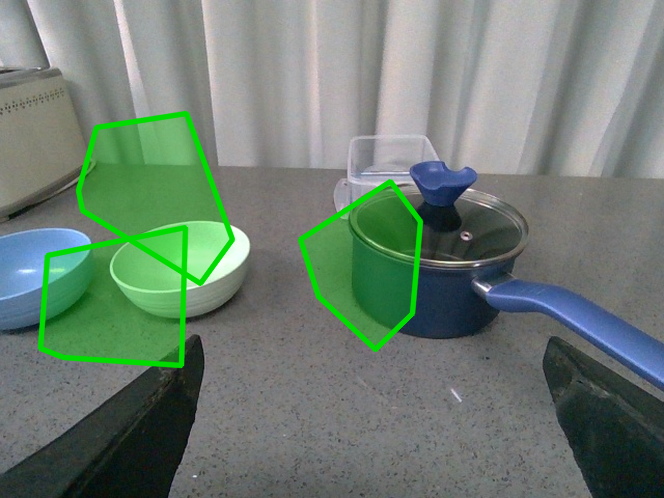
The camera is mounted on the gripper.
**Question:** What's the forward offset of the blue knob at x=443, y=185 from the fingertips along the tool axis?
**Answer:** Roughly 263 millimeters.

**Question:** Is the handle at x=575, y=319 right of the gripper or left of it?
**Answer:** Right for the handle at x=575, y=319.

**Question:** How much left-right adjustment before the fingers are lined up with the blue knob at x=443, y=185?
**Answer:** My estimate is 87 millimeters right.

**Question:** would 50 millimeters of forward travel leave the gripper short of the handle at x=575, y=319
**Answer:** yes

